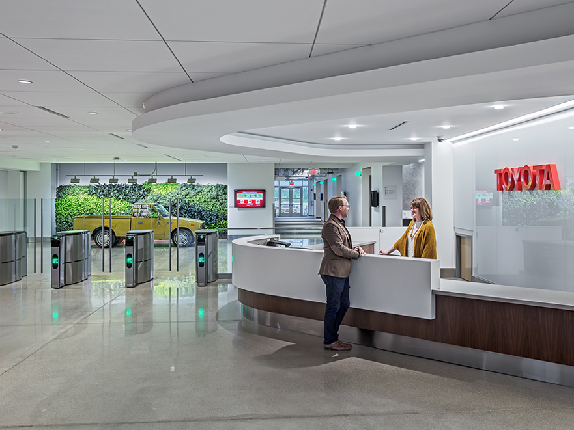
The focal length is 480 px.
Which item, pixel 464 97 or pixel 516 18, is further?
pixel 464 97

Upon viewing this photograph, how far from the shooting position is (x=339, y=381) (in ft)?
12.8

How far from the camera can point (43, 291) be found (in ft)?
27.0

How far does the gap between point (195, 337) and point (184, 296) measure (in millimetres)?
2418

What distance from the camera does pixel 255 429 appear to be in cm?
309

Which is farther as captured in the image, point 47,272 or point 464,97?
point 47,272

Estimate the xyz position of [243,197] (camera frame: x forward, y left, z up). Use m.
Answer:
(16.28, 1.47, 0.60)

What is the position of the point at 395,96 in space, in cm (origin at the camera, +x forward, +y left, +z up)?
(384, -88, 96)

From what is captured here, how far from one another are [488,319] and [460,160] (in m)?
5.17

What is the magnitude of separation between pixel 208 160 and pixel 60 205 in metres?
6.10

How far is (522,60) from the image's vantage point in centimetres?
296

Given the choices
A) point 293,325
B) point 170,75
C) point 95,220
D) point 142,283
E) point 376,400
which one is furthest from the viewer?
point 95,220

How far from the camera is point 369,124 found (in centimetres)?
714

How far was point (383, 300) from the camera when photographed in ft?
15.3

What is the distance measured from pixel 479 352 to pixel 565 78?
2382 millimetres

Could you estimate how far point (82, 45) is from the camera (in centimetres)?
372

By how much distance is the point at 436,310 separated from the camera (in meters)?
4.38

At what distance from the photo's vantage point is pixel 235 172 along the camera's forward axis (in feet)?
53.5

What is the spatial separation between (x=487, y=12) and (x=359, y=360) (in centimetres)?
310

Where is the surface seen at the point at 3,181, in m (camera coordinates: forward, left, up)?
(16.37, 9.44, 1.11)

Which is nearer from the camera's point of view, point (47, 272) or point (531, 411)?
point (531, 411)

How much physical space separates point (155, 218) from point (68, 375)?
10.2 m

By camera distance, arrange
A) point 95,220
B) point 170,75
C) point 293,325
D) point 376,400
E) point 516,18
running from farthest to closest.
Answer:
1. point 95,220
2. point 293,325
3. point 170,75
4. point 376,400
5. point 516,18
